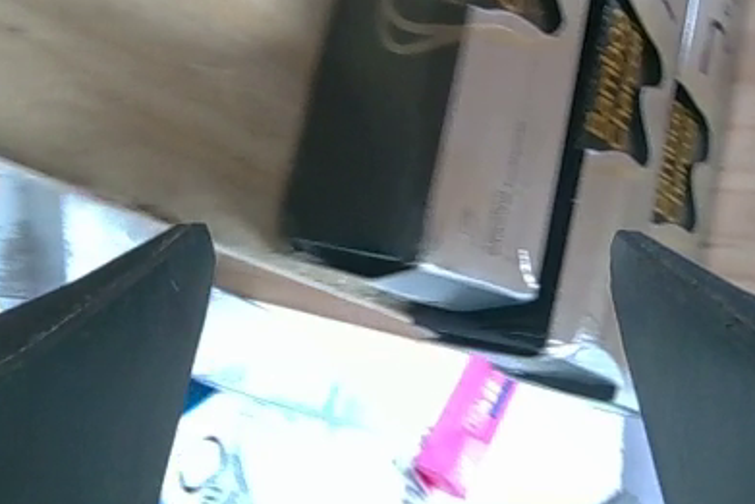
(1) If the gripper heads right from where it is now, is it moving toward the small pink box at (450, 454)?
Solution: Yes
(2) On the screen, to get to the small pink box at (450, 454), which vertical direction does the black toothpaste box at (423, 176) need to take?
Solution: Down
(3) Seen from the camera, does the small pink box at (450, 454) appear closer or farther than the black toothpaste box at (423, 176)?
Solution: Farther
